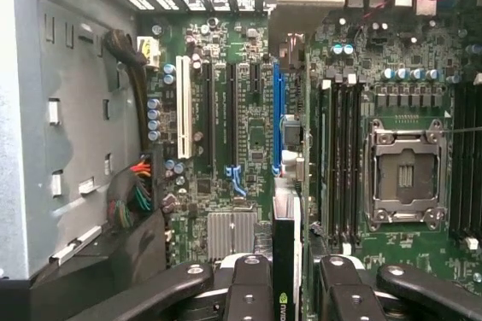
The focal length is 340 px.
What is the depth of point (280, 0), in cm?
11.3
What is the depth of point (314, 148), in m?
0.300
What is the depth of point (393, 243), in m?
0.311
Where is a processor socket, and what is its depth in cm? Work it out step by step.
Position in the image: (405, 166)
Endpoints: (405, 131), (405, 222)
Apparent span = 222 − 131 = 91 px
Actual span ≈ 8.4 cm
Depth = focal length × actual span / apparent span = 340 × 8.4 / 91 = 31.4 cm
